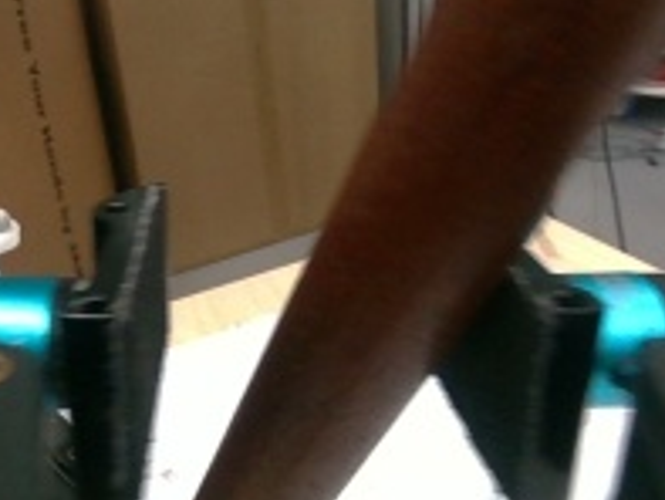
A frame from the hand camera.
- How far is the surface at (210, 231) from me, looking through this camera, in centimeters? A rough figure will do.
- 200 centimeters.
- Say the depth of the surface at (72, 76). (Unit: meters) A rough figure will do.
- 1.58 meters.
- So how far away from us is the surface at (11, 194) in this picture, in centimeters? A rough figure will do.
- 136 centimeters.
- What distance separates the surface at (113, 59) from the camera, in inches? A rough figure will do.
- 67 inches.
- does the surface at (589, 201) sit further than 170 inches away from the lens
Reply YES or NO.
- NO.
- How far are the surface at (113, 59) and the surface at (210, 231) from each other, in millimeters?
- 542 millimeters.
